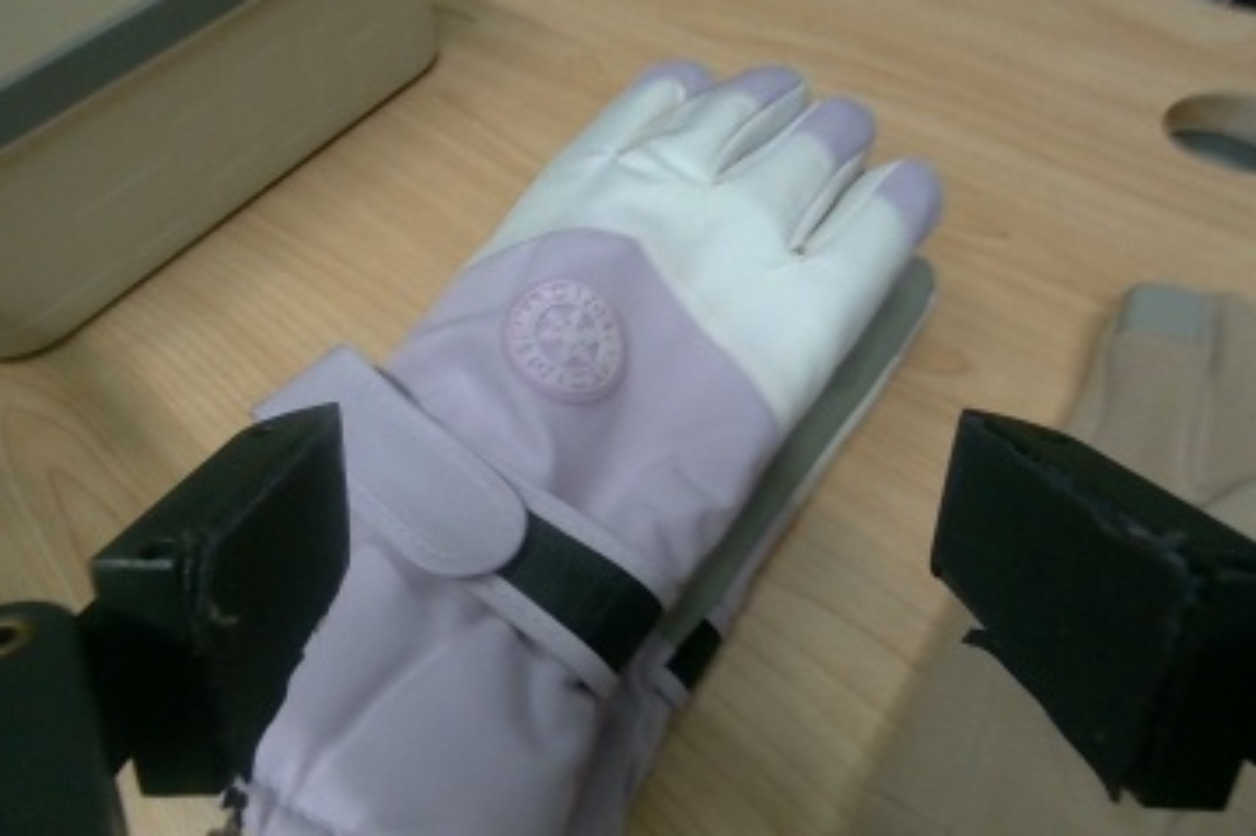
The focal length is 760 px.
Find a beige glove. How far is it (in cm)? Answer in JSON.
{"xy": [1191, 404], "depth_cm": 20.9}
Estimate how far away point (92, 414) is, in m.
0.267
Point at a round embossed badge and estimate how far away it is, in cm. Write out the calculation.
Location: (565, 337)
Endpoints: (511, 312), (620, 367)
Apparent size = √((620 − 511)² + (367 − 312)²) = 122 px
True size ≈ 2.8 cm
Distance from the camera = focal length × true size ÷ apparent size = 760 × 2.8 ÷ 122 = 17.4 cm
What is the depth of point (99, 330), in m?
0.290
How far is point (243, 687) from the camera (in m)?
0.071
